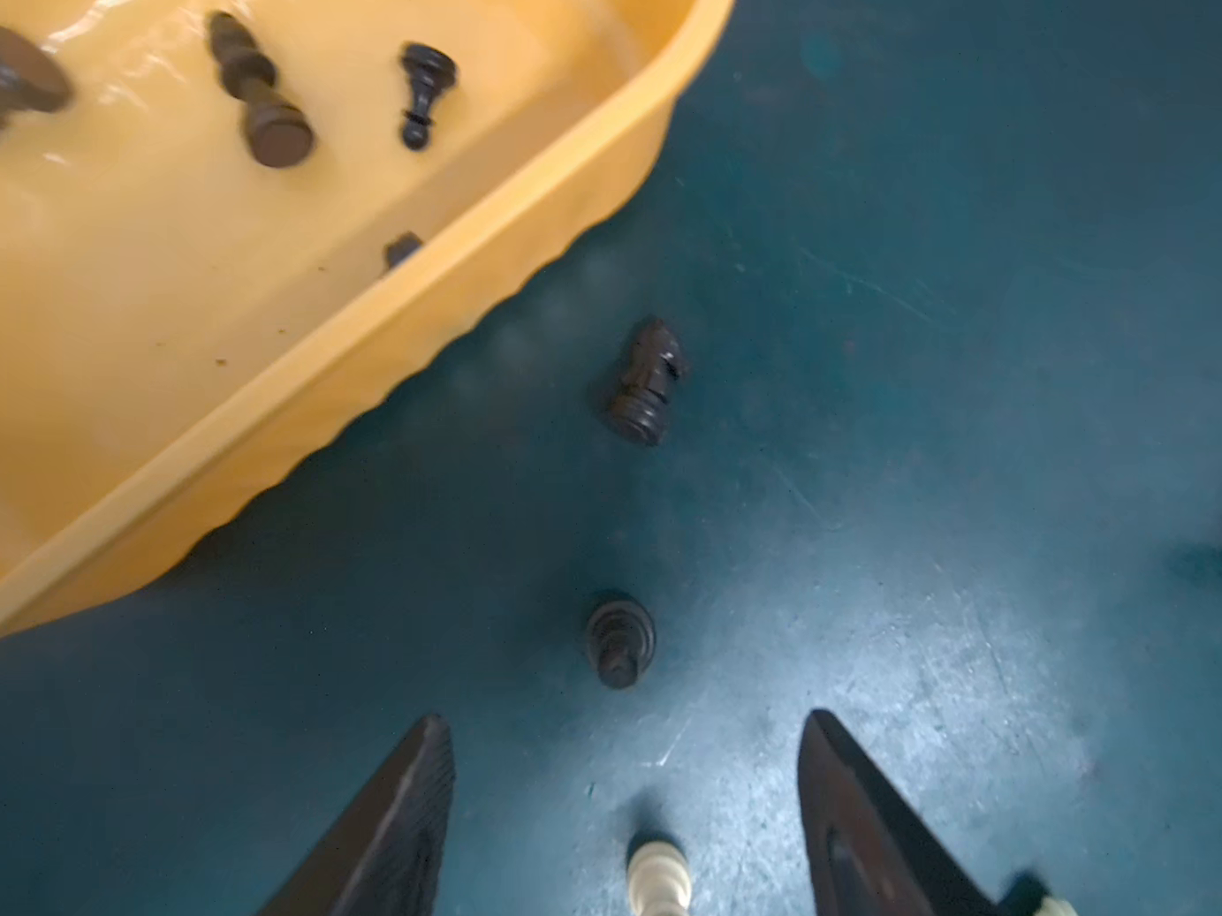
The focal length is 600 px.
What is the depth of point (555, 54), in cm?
16.8
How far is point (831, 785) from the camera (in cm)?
8.2
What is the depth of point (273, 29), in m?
0.170
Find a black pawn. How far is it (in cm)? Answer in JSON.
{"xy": [618, 643], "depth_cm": 14.6}
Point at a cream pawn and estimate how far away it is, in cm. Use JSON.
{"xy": [662, 908], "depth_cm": 13.3}
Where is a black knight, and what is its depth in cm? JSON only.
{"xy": [644, 382], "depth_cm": 15.2}
